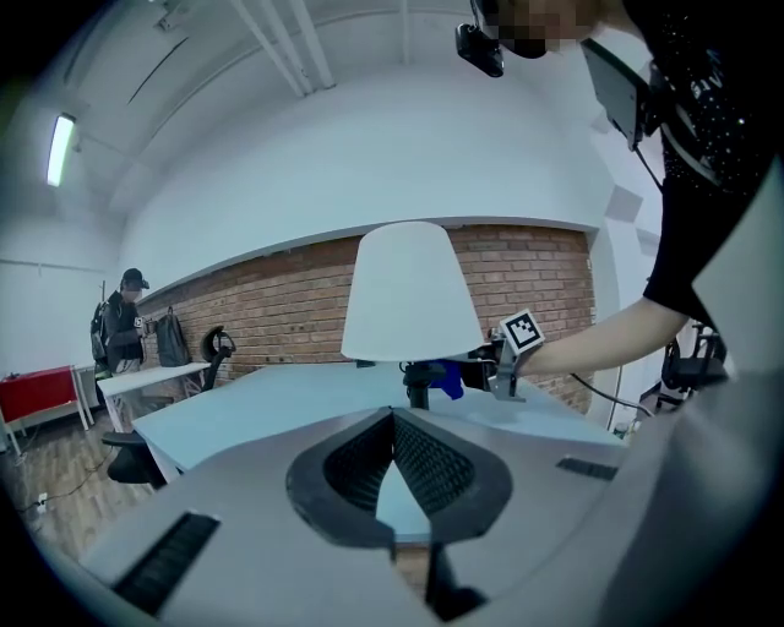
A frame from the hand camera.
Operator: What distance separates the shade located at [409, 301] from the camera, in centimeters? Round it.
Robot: Around 21 centimeters.
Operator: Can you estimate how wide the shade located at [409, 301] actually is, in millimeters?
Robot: Around 154 millimeters.
